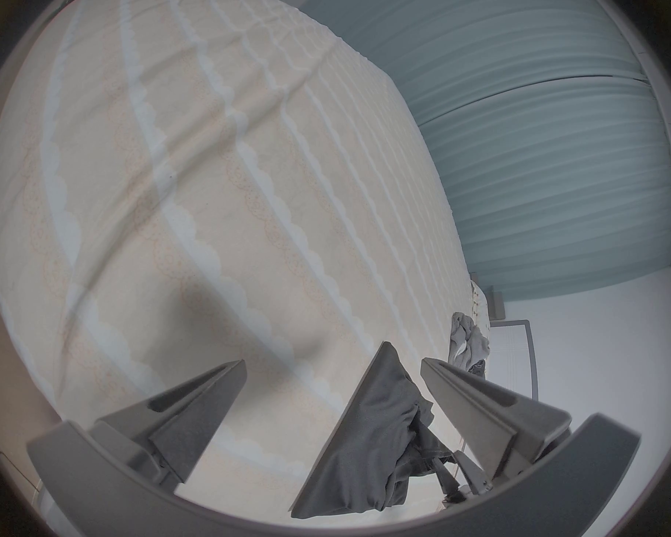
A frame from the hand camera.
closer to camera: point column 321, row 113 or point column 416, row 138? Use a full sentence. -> Of point column 321, row 113 and point column 416, row 138, nearest the camera position is point column 321, row 113.
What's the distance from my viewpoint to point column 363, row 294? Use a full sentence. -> Point column 363, row 294 lies at roughly 0.227 m from the camera.
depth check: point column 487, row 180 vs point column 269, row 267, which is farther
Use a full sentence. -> From the camera's viewpoint, the farther of point column 487, row 180 and point column 269, row 267 is point column 487, row 180.
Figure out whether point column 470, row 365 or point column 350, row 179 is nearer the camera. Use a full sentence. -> Out of point column 350, row 179 and point column 470, row 365, closest to the camera is point column 350, row 179.
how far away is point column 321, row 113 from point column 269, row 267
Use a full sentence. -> The 3D distance between point column 269, row 267 and point column 321, row 113 comes to 0.235 m.
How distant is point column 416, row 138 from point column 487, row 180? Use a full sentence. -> In the real scene, point column 487, row 180 and point column 416, row 138 are separated by 0.762 m, point to point.
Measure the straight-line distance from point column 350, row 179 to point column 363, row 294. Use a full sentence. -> The estimated distance from point column 363, row 294 to point column 350, row 179 is 0.154 m.
